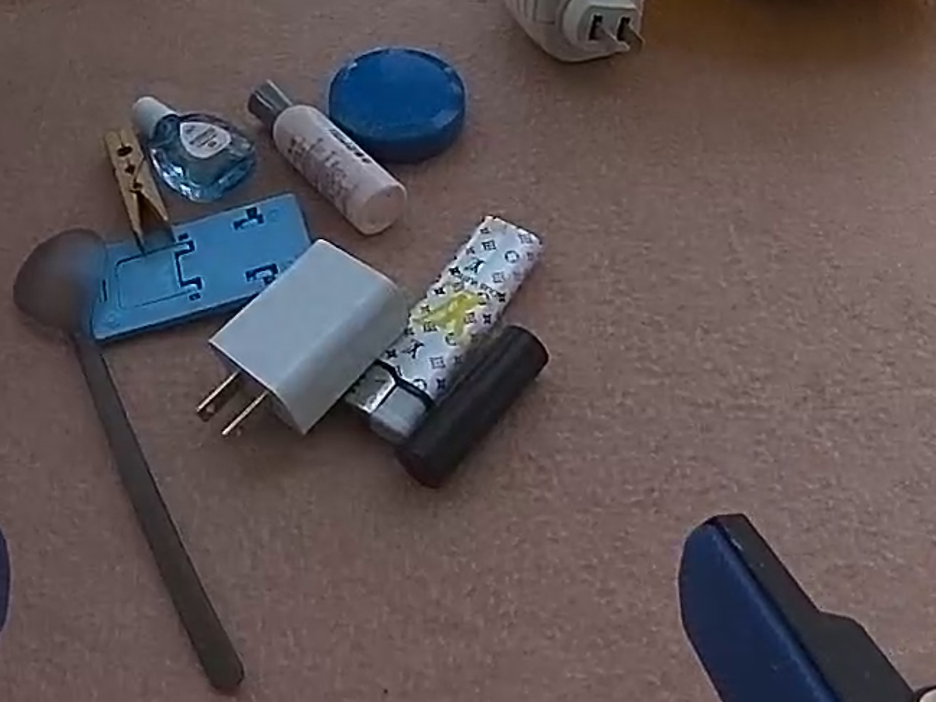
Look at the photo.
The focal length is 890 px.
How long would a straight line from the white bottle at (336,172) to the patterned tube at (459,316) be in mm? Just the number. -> 64
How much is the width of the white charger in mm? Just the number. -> 38
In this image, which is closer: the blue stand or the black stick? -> black stick
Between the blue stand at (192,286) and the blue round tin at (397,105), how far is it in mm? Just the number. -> 99
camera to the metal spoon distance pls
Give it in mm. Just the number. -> 251
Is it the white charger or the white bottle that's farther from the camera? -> white bottle
